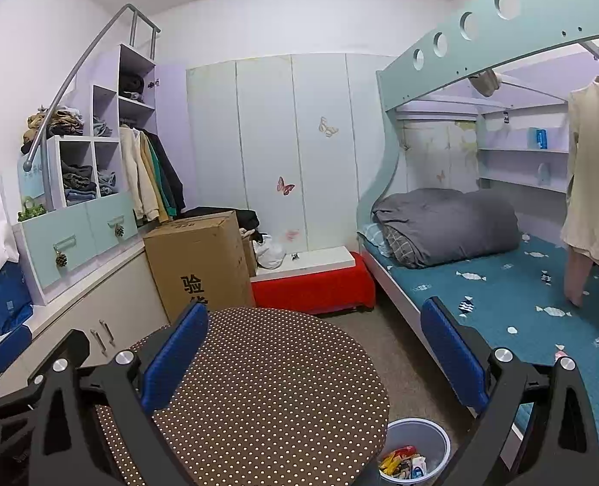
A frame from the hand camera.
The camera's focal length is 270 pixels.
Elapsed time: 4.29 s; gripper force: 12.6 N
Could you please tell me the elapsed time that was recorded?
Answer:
The elapsed time recorded was 4.29 s.
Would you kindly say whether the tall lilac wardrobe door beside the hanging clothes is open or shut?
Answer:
Open
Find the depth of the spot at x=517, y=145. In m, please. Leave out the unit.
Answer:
1.31
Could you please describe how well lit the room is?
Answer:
The room is brightly and fairly evenly lit.
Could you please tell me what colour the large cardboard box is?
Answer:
Brown
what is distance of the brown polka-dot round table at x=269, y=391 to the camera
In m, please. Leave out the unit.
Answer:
0.40
